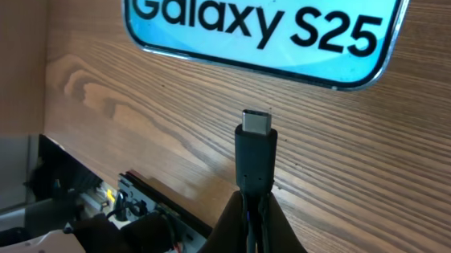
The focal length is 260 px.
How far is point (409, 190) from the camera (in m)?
0.246
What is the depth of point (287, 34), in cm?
6.2
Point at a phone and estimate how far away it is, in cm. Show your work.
Pixel: (297, 22)
Edges: (125, 26), (399, 26)
Size in pixels = 399 - 125 = 274 px
True size: about 6.9 cm
Depth = focal length * true size / size in pixels = 260 * 6.9 / 274 = 6.5 cm
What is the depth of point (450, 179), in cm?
22.8
